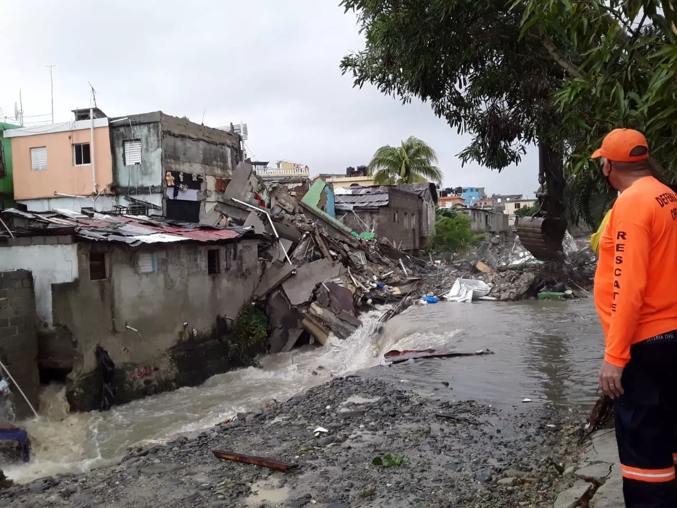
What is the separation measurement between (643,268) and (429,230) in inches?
1167

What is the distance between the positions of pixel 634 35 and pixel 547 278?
1501 centimetres

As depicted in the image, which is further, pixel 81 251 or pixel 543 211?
pixel 543 211

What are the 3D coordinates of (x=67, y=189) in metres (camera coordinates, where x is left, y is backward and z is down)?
(9.46, -19.45, -2.26)

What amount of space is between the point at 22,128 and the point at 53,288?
1216 cm

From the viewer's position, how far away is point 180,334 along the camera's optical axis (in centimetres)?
1397

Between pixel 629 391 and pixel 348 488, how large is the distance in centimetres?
267

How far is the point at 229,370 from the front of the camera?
596 inches

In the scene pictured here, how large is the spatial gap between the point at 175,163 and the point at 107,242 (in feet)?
24.9

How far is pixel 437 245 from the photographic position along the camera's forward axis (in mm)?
29344

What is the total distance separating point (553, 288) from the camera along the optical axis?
17969mm

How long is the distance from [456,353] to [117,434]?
21.4 ft

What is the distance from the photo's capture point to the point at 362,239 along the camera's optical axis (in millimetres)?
21469

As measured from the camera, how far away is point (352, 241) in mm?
20312

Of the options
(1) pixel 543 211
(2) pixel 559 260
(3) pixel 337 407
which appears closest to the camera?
(3) pixel 337 407

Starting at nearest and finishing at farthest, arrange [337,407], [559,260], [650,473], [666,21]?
[650,473], [666,21], [337,407], [559,260]

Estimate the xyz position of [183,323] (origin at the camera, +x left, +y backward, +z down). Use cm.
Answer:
(391, -1407, 176)

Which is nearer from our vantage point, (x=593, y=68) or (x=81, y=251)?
(x=593, y=68)

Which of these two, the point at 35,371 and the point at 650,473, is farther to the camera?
the point at 35,371

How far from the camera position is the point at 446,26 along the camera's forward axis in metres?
7.20

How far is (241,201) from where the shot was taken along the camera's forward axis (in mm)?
19344

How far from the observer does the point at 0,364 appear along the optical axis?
32.7ft

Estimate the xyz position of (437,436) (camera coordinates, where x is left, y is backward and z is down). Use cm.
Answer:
(-100, -568, 186)
